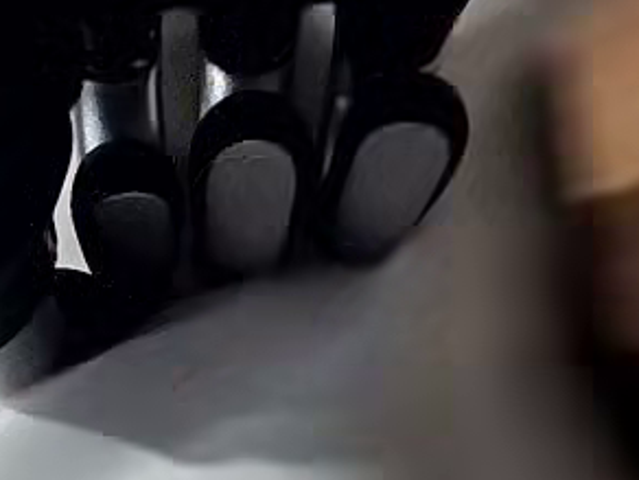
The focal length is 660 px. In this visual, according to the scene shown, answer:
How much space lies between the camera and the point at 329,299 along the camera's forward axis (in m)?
0.123

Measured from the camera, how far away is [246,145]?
0.288 feet

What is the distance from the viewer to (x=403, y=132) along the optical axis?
93 mm

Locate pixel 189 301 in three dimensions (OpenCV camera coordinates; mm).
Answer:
(-22, 10, 112)

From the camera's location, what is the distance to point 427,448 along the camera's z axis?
0.380 feet

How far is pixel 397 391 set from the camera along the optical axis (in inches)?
4.74

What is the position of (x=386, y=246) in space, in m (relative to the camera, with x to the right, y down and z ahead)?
(0.011, 0.002, 0.123)

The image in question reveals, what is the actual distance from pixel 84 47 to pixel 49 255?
0.101ft

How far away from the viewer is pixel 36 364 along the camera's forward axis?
0.316ft

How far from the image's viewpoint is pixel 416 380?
4.86 inches

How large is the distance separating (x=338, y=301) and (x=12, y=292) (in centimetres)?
6.5

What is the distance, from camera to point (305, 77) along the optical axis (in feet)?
0.289

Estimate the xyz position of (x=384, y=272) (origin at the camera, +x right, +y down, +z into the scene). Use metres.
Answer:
(0.012, 0.006, 0.130)

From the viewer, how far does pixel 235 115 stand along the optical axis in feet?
0.290

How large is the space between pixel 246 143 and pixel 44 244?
0.094 ft
